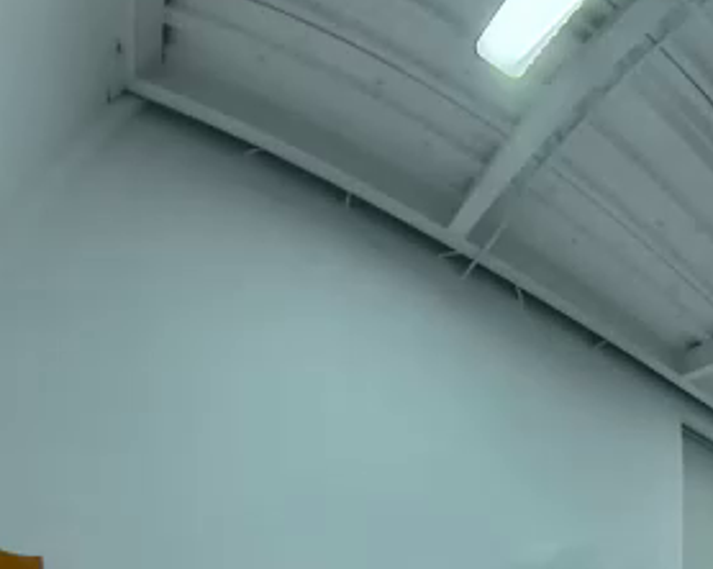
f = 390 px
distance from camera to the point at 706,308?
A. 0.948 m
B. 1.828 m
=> B.
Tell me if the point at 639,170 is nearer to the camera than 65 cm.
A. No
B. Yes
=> A.
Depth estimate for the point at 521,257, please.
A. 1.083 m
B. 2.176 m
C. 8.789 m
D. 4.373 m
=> B.
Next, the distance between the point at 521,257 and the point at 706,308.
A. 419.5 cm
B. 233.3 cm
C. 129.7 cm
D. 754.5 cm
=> C.
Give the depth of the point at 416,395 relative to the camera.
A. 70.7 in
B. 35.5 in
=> A.
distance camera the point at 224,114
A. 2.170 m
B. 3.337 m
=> A.
